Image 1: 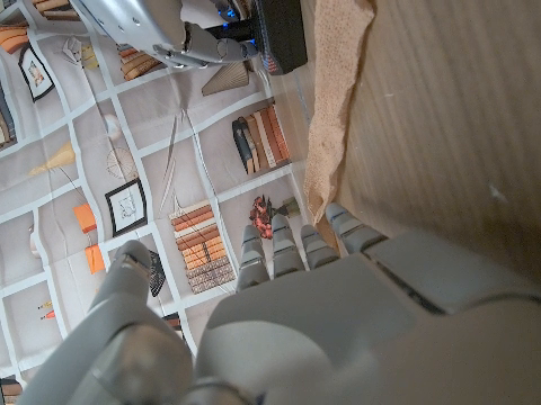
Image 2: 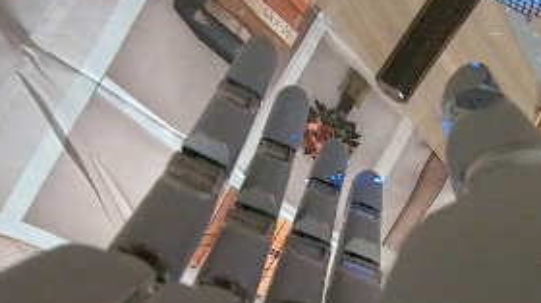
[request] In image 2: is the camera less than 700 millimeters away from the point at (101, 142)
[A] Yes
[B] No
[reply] [A]
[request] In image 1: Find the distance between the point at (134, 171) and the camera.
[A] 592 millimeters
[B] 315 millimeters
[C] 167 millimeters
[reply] [A]
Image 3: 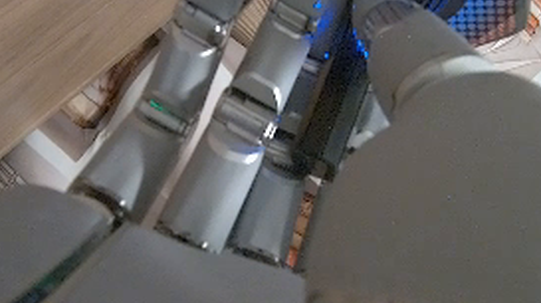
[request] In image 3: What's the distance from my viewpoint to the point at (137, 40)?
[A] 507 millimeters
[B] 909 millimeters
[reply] [A]
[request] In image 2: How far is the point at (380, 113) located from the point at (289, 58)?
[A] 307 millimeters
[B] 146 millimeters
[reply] [B]
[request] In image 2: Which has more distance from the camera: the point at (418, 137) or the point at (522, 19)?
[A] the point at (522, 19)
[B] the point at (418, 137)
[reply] [B]
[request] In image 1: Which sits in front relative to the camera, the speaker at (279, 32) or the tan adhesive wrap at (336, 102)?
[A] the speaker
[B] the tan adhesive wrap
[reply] [B]
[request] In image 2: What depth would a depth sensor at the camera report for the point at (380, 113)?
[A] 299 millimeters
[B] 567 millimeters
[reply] [B]
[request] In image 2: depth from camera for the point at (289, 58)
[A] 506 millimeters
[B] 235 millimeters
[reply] [A]
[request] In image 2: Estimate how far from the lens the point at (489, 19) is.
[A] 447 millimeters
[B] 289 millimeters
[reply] [B]
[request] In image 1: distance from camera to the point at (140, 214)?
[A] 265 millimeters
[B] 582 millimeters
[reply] [B]
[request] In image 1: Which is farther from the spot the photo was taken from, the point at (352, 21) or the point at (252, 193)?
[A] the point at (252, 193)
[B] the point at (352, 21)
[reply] [A]
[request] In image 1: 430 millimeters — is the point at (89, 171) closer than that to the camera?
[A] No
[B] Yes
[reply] [A]
